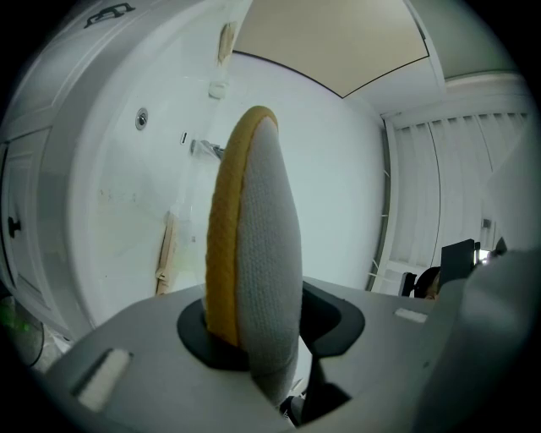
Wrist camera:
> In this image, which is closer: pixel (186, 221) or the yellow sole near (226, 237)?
the yellow sole near (226, 237)
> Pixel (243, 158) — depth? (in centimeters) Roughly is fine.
7 cm
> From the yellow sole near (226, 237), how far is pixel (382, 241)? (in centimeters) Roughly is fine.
189 cm
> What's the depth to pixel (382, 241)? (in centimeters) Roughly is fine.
128 cm
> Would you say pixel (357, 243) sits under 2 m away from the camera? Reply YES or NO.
YES
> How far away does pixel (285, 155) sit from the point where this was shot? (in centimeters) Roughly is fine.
63 cm
